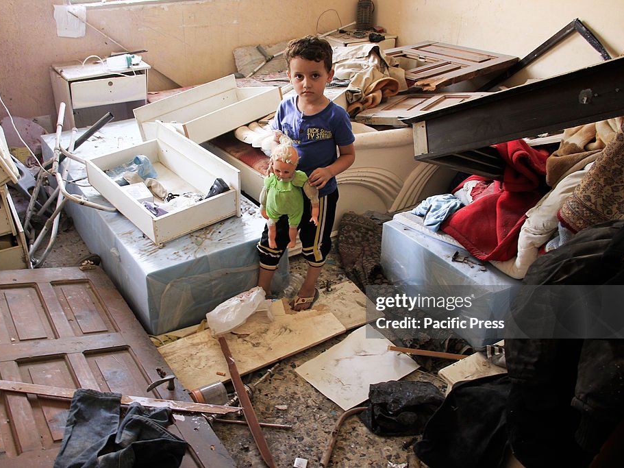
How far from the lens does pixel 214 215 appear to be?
2.68m

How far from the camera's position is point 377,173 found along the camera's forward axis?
3.37 m

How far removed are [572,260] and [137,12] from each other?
3755mm

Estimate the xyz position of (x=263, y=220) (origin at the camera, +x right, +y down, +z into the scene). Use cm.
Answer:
(-25, -7, 278)

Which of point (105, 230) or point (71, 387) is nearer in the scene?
point (71, 387)

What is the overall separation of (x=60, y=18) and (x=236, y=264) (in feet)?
8.25

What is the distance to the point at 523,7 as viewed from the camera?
13.3 feet

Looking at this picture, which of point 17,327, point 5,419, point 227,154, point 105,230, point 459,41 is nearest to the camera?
point 5,419

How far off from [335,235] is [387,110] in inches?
36.4

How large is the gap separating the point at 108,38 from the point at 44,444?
3.24 metres

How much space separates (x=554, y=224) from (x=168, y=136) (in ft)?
6.65

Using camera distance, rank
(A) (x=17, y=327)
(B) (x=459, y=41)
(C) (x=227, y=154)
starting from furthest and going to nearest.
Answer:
(B) (x=459, y=41) → (C) (x=227, y=154) → (A) (x=17, y=327)

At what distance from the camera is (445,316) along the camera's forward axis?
8.98 ft

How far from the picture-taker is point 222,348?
8.08 ft

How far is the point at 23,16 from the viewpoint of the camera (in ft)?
12.1

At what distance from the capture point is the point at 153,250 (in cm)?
249

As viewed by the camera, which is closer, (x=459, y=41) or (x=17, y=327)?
(x=17, y=327)

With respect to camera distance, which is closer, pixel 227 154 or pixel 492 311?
pixel 492 311

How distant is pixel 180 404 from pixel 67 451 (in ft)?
1.41

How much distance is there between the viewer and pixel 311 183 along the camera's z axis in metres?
2.33

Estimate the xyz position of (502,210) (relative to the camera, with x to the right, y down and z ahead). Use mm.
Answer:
(887, -109, 2545)

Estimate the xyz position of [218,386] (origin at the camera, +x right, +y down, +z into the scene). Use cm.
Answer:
(-39, 63, 221)

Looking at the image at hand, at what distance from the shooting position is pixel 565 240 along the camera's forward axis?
2167 millimetres
